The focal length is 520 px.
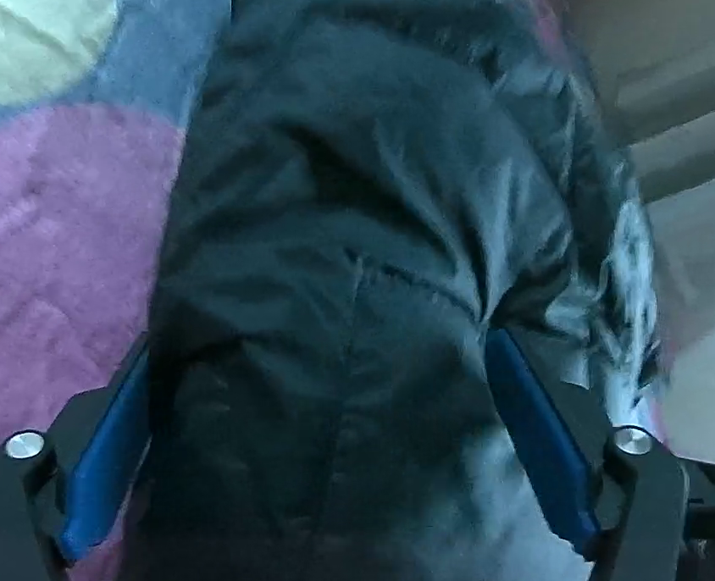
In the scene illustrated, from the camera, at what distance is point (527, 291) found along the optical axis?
132mm

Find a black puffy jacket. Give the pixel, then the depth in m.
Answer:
(367, 146), 0.107 m

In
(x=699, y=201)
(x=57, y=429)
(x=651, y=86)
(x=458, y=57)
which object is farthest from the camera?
(x=651, y=86)

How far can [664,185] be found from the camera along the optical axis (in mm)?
853

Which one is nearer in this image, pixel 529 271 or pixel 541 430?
pixel 541 430

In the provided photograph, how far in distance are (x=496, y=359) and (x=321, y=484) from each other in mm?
41

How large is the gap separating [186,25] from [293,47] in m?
0.089

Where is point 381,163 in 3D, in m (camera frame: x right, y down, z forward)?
(0.005, -0.026, 0.106)

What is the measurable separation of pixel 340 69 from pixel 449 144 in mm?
31

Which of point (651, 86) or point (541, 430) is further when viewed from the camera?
point (651, 86)

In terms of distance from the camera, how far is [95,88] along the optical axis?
0.466 feet

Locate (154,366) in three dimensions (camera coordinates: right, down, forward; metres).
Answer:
(-0.040, 0.016, 0.098)

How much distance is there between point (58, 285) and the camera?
12.5cm

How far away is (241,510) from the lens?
0.085 metres

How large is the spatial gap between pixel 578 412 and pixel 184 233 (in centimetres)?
8.7

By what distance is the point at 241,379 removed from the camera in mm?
93

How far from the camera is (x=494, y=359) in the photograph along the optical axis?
10.2 centimetres

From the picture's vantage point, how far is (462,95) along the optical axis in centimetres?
12.5
